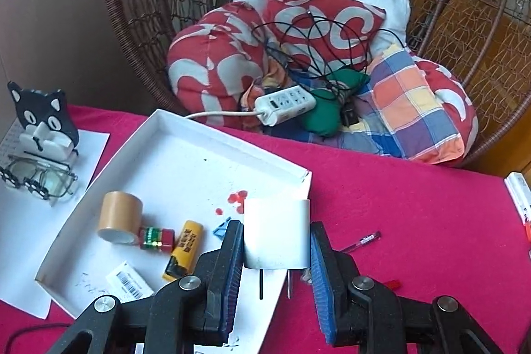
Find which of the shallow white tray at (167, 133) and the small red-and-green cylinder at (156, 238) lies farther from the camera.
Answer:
shallow white tray
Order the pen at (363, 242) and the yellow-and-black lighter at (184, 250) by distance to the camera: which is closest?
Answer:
yellow-and-black lighter
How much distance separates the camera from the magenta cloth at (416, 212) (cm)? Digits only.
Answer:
45.6
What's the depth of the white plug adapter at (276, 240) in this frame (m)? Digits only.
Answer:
0.103
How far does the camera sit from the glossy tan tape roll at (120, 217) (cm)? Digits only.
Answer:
27.8
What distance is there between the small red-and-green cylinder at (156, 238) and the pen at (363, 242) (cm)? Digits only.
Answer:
28.0
